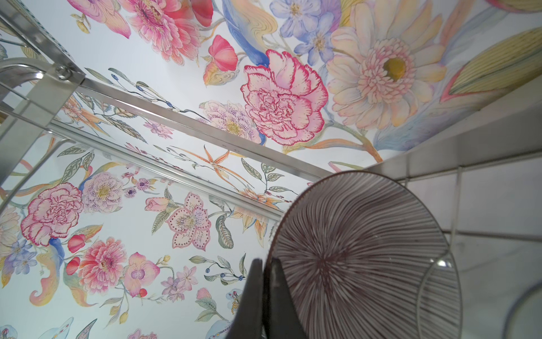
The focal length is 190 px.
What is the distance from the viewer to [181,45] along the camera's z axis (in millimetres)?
251

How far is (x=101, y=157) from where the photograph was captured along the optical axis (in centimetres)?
64.7

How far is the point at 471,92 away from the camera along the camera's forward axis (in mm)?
173

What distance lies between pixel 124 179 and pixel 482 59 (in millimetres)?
815

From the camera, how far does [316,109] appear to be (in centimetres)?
25.8

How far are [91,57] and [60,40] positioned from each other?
0.049 metres

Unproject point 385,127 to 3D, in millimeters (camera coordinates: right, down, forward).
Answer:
(153, -39, 237)

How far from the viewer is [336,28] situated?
0.176m

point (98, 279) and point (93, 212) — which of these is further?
point (93, 212)

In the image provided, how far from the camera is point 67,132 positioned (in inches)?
25.03

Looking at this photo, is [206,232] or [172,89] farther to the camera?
[206,232]

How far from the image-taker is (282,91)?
0.255 metres

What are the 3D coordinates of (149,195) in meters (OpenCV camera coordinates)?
(-0.381, 0.110, 0.630)

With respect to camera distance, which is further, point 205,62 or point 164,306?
point 164,306

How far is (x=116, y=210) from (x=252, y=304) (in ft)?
2.332

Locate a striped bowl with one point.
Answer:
(360, 249)

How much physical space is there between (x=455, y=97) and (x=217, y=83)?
0.279 metres

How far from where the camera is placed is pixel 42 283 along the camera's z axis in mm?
499
